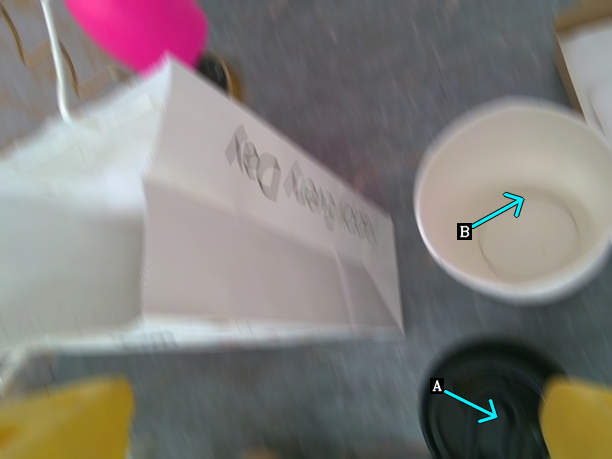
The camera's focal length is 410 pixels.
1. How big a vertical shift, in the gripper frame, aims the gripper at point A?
Down by 10.5 cm
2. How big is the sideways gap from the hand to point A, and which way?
Right by 8.4 cm
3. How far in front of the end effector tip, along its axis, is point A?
8.7 cm
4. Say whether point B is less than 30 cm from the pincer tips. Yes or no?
Yes
